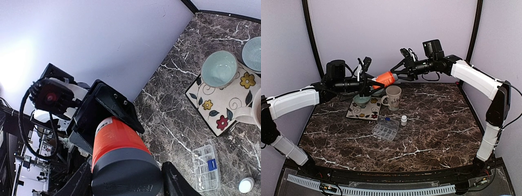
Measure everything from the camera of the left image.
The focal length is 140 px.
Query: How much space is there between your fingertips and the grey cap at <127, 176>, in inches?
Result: 0.5 in
